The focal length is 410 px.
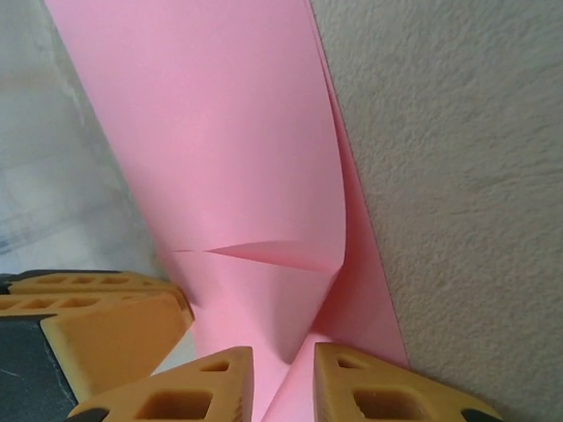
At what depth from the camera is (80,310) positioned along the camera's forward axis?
0.381ft

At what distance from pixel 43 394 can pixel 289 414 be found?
6.8 cm

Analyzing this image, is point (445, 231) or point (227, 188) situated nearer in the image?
point (445, 231)

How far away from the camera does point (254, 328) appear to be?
0.116 m

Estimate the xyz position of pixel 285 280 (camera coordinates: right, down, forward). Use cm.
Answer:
(0.1, 1.6, 9.6)

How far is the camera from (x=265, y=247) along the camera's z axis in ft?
0.319

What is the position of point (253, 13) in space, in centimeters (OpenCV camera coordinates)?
(-0.5, -3.5, 7.3)

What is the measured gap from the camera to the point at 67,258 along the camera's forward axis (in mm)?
282

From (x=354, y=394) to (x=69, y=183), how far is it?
18.6 centimetres

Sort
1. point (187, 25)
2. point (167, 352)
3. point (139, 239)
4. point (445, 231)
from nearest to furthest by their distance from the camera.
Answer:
point (445, 231), point (187, 25), point (167, 352), point (139, 239)

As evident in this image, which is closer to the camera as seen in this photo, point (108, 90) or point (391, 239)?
point (391, 239)

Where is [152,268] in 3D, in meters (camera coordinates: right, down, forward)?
(-0.051, 0.023, 0.162)

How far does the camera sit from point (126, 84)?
119 millimetres

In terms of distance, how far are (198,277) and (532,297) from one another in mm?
98

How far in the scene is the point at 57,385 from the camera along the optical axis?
4.28 inches

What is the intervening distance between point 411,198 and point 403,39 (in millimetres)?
23

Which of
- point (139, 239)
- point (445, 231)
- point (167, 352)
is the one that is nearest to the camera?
point (445, 231)

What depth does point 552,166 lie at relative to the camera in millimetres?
48

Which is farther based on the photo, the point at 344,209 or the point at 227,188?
the point at 227,188

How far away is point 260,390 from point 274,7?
0.354ft

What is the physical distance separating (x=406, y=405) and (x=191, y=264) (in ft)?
0.267

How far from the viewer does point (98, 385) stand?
4.39 inches

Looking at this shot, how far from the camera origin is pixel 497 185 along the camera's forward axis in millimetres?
53
